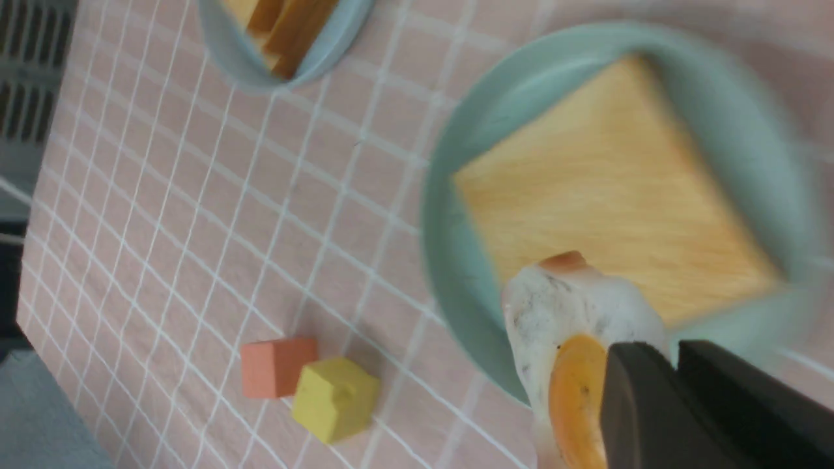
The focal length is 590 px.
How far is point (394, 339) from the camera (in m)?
0.366
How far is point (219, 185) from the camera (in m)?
0.480
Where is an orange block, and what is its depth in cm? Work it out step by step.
Location: (273, 359)
Edges: (278, 339), (281, 397)
Apparent size = √((281 - 278)² + (397 - 339)²) = 58 px
Real size ≈ 3.6 cm
Depth = focal length · real size / apparent size = 590 · 3.6 / 58 = 36.6 cm
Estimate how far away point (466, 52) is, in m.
0.346
